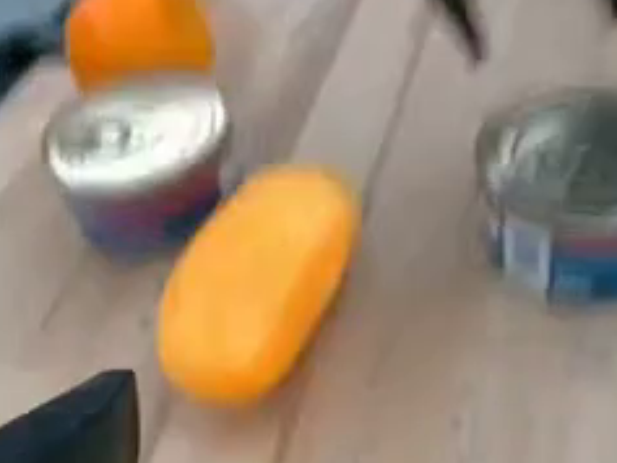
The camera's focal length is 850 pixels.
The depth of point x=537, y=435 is 28.2 centimeters.
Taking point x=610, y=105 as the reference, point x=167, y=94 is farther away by 6.1 centimeters.
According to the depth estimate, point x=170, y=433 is 30.7 centimeters from the camera.
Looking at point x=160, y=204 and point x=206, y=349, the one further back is point x=160, y=204.
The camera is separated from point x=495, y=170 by 32.2 centimeters.
